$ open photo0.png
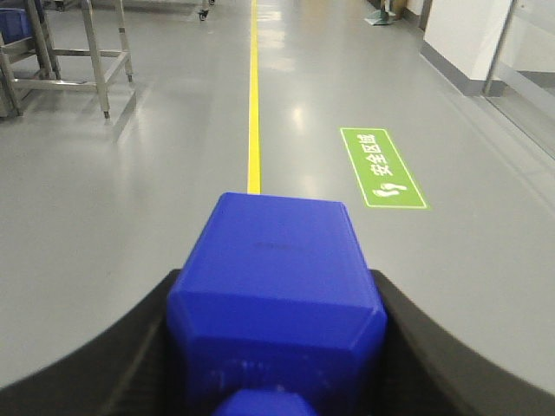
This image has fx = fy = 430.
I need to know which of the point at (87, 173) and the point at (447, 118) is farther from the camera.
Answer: point at (447, 118)
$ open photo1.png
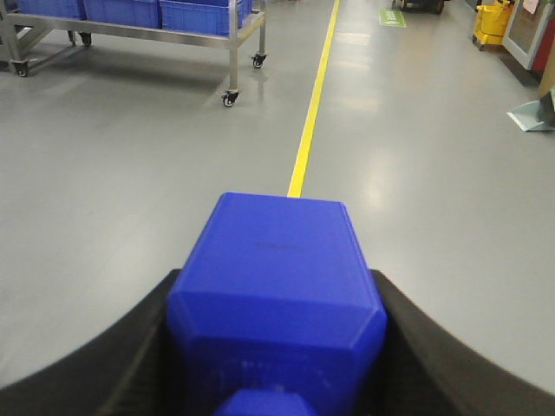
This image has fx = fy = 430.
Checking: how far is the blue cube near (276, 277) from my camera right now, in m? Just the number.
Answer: 0.10
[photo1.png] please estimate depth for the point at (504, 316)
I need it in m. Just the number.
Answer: 1.39
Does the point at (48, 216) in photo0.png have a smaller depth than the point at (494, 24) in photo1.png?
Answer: yes
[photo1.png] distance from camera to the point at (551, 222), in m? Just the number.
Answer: 1.83
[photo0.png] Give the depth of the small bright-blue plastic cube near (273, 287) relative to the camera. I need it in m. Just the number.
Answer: 0.09
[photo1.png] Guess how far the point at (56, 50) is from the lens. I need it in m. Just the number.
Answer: 3.21
